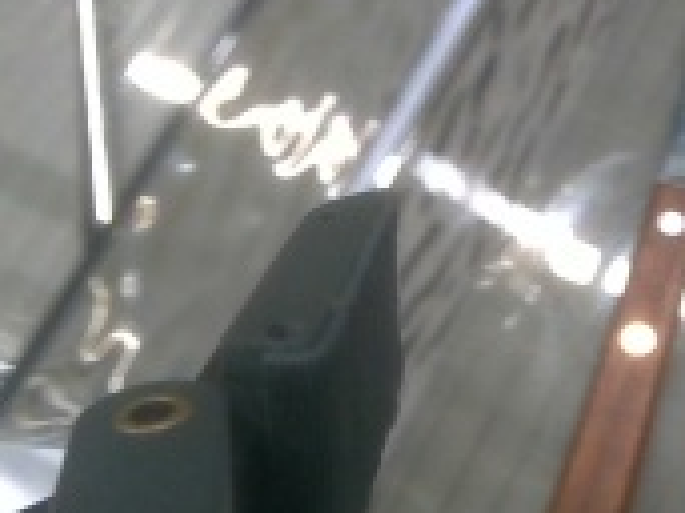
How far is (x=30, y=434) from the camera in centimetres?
15.9

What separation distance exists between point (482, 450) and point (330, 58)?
0.093m

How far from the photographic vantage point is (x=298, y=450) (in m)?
0.074

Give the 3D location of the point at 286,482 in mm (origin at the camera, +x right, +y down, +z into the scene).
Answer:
(-4, 19, 76)

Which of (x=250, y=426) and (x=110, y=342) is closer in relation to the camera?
(x=250, y=426)

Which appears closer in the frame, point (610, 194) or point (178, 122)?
point (178, 122)

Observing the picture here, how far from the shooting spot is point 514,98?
0.556 ft

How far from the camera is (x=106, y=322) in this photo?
0.161 meters

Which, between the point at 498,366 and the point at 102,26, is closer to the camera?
the point at 498,366

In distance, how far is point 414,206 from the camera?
151 millimetres

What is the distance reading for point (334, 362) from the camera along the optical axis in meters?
0.074

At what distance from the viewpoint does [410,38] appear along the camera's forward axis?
0.214 m

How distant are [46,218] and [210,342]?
7.8cm

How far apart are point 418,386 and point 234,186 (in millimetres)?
63

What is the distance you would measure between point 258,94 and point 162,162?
26 millimetres

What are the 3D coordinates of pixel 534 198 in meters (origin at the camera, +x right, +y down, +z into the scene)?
(0.047, -0.014, 0.206)

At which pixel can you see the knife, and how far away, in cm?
[646,362], 18.5 cm

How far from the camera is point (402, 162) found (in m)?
0.139
